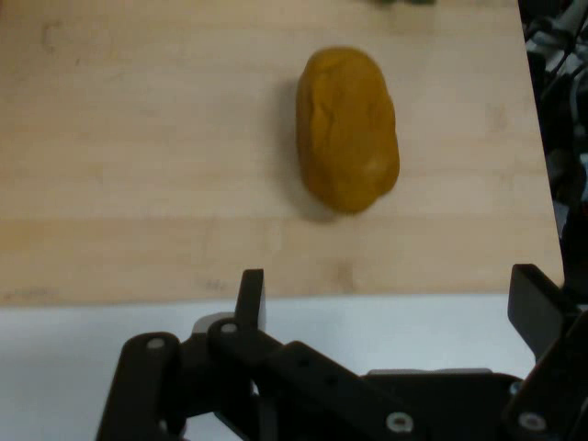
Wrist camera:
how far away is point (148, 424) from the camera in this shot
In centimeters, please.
9.9 cm.
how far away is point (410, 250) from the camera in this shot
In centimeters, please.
31.3 cm.
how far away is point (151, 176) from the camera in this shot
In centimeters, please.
31.3 cm.
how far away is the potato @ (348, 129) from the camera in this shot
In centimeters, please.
27.6 cm.
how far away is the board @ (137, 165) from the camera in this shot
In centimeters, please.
31.4 cm.
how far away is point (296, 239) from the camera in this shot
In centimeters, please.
30.8 cm.
